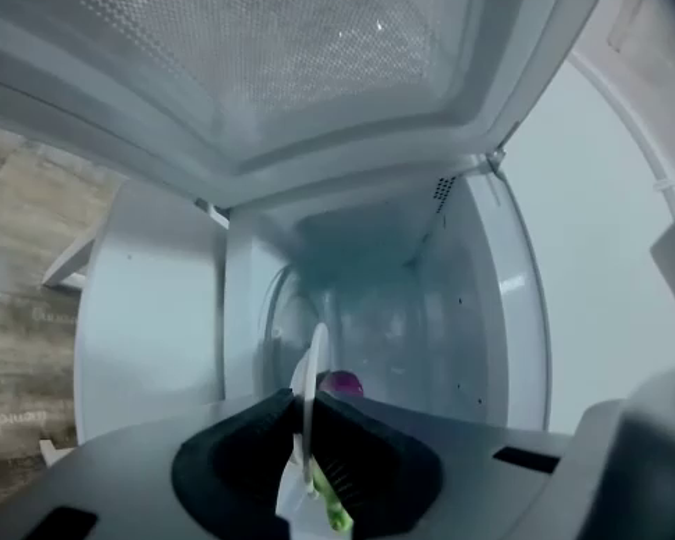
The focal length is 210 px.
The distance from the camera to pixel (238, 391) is 0.139 m.
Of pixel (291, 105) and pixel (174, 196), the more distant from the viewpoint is pixel (174, 196).
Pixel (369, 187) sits 0.158 m from the camera.
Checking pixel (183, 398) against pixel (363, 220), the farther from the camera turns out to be pixel (363, 220).
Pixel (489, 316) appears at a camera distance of 0.133 m.
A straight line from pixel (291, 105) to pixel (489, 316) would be 0.173 m long.
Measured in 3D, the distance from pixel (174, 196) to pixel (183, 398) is 0.158 m.
